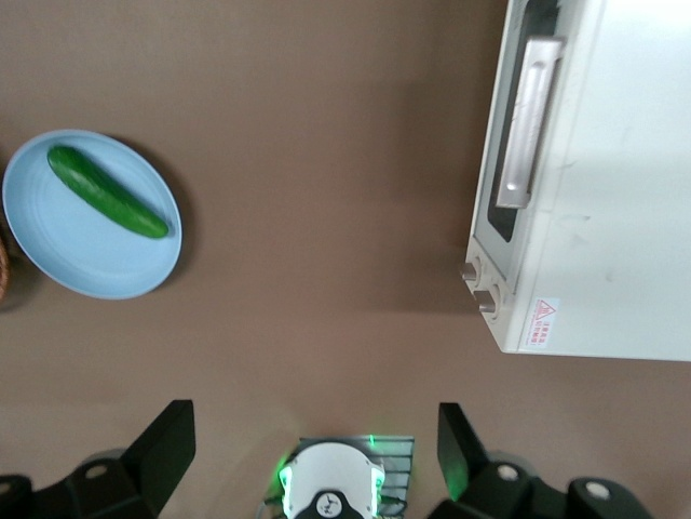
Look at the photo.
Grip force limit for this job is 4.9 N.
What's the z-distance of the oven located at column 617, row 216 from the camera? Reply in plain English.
The depth of the oven located at column 617, row 216 is 34.3 cm.
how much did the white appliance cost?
Can't tell from a photo.
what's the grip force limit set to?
The grip force limit is 4.9 N.
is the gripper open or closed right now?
Open, jaws spread wide.
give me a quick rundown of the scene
A light blue round plate with a green cucumber on it sits at the left on a brown surface. A white toaster oven with a silver handle is at the upper right. Black gripper fingers and a white device with green lights show along the bottom edge.
